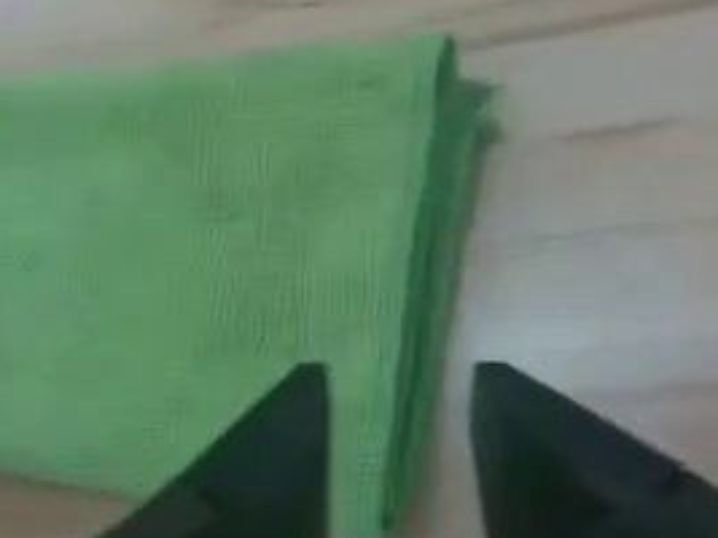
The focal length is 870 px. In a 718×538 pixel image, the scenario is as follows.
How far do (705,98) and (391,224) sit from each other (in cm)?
6.6

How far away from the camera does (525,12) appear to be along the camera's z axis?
19.3 centimetres

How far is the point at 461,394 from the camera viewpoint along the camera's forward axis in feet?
0.560

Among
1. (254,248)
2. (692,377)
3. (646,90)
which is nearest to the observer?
(692,377)

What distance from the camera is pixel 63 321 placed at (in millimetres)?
214

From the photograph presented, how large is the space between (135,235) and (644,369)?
122 millimetres

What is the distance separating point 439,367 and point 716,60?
8.1 cm

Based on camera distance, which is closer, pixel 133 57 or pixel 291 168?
pixel 291 168

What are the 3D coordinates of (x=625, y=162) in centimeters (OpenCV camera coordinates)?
(5.2, -2.1, 17.3)

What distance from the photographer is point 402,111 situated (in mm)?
188

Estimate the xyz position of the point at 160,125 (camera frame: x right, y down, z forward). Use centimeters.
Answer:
(-5.0, -3.6, 21.8)

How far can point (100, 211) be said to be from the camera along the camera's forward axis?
22.1 cm

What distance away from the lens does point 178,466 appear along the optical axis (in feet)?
0.614

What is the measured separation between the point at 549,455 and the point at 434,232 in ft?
0.332

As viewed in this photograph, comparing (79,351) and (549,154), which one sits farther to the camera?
(79,351)

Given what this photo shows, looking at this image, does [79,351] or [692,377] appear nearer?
[692,377]

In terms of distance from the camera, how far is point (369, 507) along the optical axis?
16.4cm

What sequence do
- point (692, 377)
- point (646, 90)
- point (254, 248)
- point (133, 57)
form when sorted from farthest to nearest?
point (133, 57) > point (254, 248) > point (646, 90) > point (692, 377)

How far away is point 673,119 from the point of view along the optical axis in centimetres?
17.2

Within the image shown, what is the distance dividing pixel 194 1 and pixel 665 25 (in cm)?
12.2

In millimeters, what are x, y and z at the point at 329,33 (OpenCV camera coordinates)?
(-7, -58, 212)

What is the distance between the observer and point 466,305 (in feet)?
0.577

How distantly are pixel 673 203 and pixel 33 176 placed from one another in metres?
0.163
